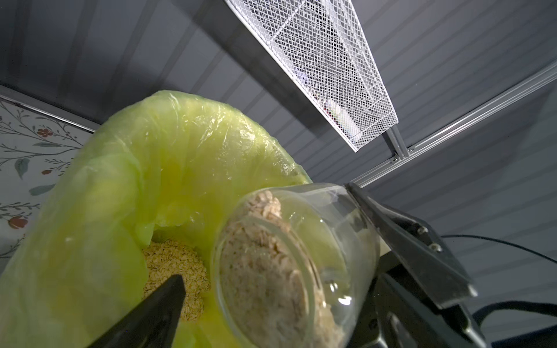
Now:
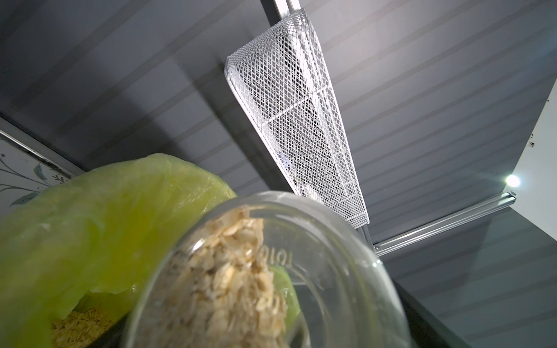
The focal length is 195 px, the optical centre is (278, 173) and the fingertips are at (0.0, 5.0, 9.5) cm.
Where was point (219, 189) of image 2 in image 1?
[233, 117]
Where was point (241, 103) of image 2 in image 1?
[245, 23]
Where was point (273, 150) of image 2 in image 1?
[288, 67]
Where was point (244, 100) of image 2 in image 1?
[248, 18]
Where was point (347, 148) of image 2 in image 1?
[365, 43]
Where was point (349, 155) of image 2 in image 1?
[369, 51]
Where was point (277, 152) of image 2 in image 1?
[292, 68]
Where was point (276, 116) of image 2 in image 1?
[282, 26]
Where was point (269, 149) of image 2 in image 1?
[284, 69]
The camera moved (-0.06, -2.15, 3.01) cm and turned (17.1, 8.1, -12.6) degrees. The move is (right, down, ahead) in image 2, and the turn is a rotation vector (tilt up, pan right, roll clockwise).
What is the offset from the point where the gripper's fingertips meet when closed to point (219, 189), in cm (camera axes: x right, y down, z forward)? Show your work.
Match in image 1: (233, 117)
Lens distortion: small, but non-square pixels can throw off triangulation
Depth by eye: about 23.3 cm
Right of the camera = (x - centre x) * depth / focal length = (219 - 278) * 23.3 / 195 = -7.0 cm
Down from the camera = (y - centre y) * depth / focal length = (189 - 173) * 23.3 / 195 = 1.9 cm
Offset = (right, down, depth) - fingertips = (-7.0, 1.9, 23.3) - (0.0, 5.0, 9.5) = (-7.0, -3.1, 13.8) cm
Would the fingertips close on that exact spot? no
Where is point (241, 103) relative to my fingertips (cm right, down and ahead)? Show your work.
Match in image 1: (245, 23)
Lens distortion: small, but non-square pixels can throw off triangulation
Depth by eye: about 22.8 cm
Right of the camera: about -4.3 cm
Down from the camera: about -7.7 cm
Offset = (right, down, depth) - fingertips = (-4.3, -7.7, 22.8) - (0.0, 5.0, 9.5) = (-4.3, -12.7, 13.3) cm
Would the fingertips close on that exact spot? no
